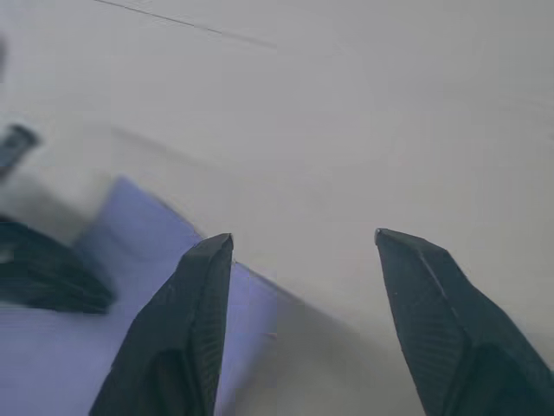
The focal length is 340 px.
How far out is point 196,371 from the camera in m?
0.062

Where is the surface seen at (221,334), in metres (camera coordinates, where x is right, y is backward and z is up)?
(-0.013, -0.079, -0.030)

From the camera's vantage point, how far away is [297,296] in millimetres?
135

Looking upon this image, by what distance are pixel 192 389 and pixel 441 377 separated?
47 millimetres

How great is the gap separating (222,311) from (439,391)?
0.049 meters

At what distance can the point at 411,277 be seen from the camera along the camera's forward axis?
0.251 feet

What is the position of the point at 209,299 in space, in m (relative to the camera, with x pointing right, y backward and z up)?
(-0.014, -0.071, -0.020)

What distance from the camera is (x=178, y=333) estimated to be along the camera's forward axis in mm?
59

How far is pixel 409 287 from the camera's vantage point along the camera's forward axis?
7.7 centimetres

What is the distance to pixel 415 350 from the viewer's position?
7.3cm

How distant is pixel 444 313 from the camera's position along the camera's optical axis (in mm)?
63

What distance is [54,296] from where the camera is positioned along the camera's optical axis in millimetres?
157

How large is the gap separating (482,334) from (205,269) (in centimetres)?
5.4

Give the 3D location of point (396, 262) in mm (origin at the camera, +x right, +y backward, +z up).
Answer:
(30, -85, -14)

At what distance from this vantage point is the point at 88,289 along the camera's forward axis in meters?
0.163

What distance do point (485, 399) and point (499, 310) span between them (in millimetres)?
16
